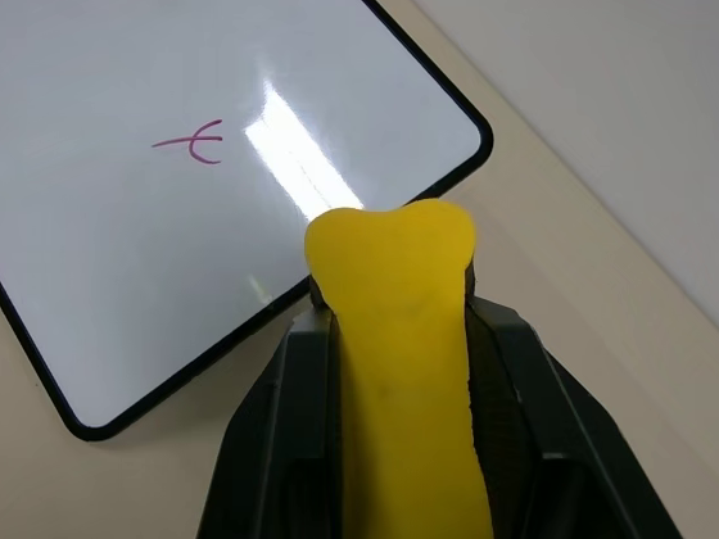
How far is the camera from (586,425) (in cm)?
6.6

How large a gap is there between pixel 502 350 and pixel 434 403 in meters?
0.018

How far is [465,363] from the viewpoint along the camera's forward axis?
0.284 feet

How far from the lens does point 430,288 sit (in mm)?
93

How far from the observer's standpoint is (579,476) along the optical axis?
0.201ft

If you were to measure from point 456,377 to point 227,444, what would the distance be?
40mm

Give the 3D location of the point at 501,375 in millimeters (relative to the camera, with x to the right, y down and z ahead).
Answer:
(20, 15, 71)

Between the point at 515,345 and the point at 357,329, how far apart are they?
0.027 m

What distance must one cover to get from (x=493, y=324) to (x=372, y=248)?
0.029 m

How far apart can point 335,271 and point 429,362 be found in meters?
0.024

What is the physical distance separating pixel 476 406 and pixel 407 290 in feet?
0.077

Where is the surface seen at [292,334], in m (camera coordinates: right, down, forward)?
(-0.011, 0.011, 0.083)

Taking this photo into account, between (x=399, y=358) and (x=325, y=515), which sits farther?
(x=399, y=358)

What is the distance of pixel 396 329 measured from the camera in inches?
3.51

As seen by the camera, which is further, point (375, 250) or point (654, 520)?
point (375, 250)

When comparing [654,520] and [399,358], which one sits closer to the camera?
[654,520]

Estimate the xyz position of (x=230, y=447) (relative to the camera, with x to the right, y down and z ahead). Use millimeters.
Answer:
(-16, 23, 64)

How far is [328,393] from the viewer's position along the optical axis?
0.068 meters

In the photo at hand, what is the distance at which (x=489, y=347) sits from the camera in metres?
0.077

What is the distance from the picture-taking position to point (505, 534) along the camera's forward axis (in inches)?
2.76

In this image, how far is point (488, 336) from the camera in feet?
0.256
